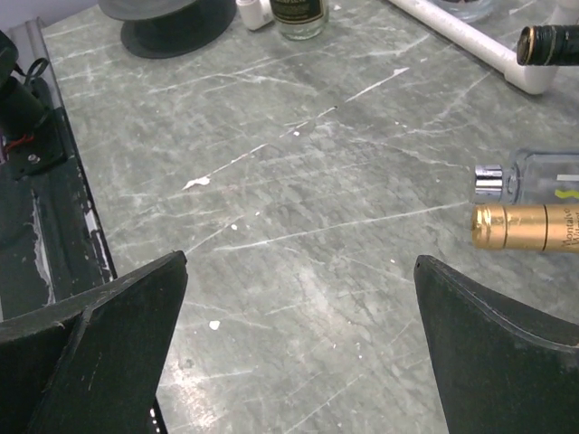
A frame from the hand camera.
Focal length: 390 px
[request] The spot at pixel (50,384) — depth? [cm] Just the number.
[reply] 7.7
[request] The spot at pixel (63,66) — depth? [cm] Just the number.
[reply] 65.6
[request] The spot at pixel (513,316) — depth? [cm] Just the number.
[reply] 8.3
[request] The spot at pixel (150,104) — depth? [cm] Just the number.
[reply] 56.7
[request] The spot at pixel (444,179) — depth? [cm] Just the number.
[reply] 41.3
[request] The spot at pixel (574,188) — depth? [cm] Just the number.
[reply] 28.1
